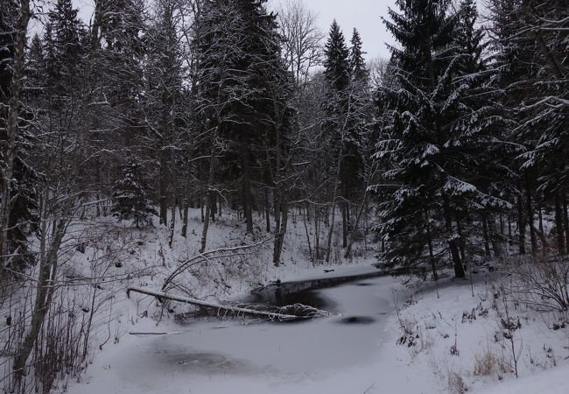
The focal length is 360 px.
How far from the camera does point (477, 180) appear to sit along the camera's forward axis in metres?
12.3

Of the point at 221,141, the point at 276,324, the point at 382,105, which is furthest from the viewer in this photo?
the point at 221,141

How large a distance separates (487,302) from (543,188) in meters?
6.50

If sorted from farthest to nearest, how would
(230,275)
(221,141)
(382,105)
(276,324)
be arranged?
1. (221,141)
2. (230,275)
3. (382,105)
4. (276,324)

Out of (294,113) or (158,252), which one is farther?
(294,113)

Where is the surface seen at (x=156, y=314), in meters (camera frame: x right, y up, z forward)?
(-3.92, -3.60, 10.88)

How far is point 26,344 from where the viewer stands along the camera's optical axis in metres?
6.22

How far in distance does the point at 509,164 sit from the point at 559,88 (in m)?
5.88

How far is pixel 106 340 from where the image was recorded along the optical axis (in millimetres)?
8656

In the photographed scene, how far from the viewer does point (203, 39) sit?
19.8 m

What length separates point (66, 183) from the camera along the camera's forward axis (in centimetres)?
672

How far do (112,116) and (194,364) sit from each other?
12.1 meters

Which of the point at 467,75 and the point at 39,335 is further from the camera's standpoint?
the point at 467,75

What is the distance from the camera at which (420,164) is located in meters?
11.8

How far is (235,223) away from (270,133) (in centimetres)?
661

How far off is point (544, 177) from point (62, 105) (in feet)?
47.6

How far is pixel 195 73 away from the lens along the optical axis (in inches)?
685

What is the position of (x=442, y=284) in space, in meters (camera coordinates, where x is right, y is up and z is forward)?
(5.49, -3.03, 12.36)

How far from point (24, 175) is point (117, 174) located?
1203cm

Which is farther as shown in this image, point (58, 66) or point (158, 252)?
point (158, 252)

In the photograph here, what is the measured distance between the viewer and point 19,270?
8.25m

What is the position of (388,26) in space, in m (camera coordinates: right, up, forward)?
(3.82, 6.27, 13.10)

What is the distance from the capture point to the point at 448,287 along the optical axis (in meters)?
11.5
